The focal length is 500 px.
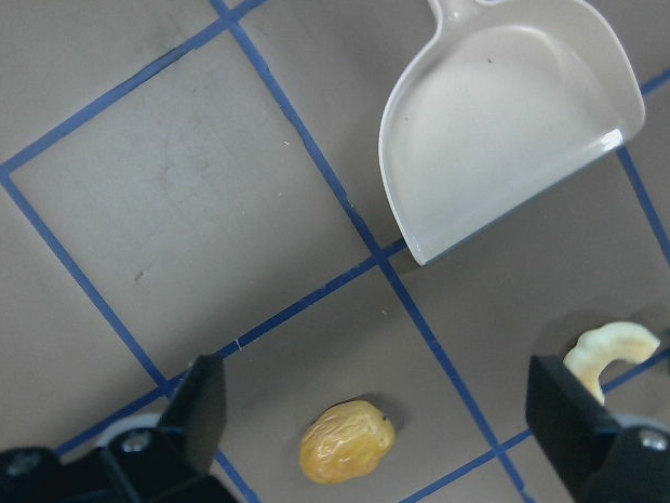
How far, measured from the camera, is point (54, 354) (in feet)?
1.472

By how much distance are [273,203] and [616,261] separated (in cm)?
32.2

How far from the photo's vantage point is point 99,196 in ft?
1.413

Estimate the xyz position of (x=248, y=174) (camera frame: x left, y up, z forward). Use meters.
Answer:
(0.076, 0.067, 0.435)

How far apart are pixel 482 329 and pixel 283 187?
0.225m

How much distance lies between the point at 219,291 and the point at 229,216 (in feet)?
0.223

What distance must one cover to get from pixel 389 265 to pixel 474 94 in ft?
0.543

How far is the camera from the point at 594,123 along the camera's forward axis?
43.0cm

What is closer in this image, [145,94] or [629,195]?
[145,94]

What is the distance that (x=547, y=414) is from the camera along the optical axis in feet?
0.416

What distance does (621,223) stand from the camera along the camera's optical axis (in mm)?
459

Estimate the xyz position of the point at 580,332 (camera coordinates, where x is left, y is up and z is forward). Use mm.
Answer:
(-234, -77, 474)

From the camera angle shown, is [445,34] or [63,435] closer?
[445,34]

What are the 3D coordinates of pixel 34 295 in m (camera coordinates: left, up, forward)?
(0.265, -0.039, 0.439)

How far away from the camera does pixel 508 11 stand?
0.420 metres

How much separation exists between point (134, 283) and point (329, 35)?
274 millimetres

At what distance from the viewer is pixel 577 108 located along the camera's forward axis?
43.0 cm

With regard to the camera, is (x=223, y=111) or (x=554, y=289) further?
(x=554, y=289)

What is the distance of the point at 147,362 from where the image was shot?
1.494ft

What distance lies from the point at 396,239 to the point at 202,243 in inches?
6.78

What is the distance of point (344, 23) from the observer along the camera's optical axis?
42.1 centimetres
